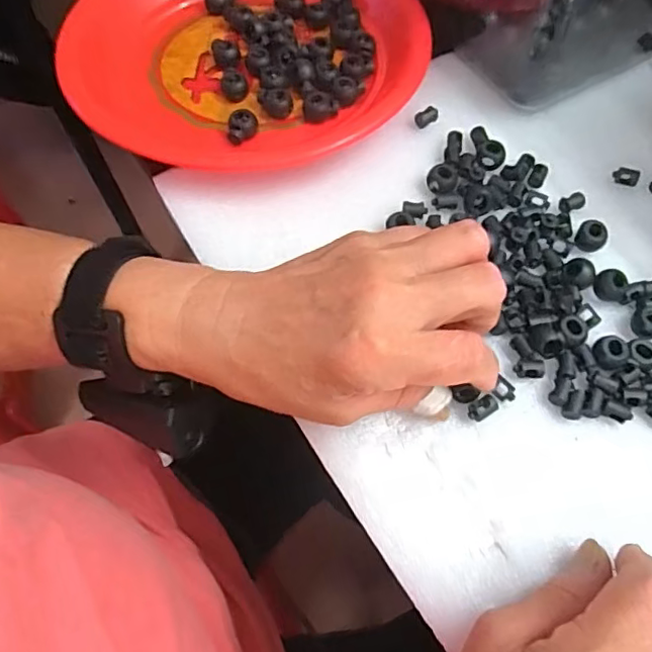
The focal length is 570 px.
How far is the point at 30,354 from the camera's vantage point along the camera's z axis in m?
0.285

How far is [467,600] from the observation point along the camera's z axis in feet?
0.787

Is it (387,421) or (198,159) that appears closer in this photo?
(387,421)

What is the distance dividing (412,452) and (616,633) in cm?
11.9

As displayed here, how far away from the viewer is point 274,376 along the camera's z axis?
0.234m

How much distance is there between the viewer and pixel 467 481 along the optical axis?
268 millimetres

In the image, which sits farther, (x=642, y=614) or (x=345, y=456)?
(x=345, y=456)

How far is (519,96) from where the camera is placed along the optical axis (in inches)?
14.74

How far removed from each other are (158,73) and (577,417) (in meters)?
0.342

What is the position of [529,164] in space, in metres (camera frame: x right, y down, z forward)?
(0.124, -0.097, 0.348)

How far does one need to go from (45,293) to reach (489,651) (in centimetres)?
23.7

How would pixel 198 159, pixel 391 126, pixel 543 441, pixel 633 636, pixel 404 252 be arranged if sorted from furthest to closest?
pixel 391 126 > pixel 198 159 > pixel 543 441 > pixel 404 252 > pixel 633 636

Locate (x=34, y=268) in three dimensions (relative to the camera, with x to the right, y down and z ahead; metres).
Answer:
(-0.131, -0.025, 0.268)

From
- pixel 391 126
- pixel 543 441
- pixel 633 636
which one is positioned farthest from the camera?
pixel 391 126

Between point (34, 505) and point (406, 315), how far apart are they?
19.3 centimetres

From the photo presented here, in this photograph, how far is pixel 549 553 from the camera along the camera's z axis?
0.245 metres

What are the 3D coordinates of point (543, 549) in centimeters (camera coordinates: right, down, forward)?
(9.9, 10.2, 24.7)

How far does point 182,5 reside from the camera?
43.8cm

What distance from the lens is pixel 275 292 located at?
0.246 m

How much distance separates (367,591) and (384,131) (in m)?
0.658

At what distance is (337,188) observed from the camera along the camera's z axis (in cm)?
35.0

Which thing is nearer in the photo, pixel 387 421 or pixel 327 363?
pixel 327 363

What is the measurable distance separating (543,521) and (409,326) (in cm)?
11.8
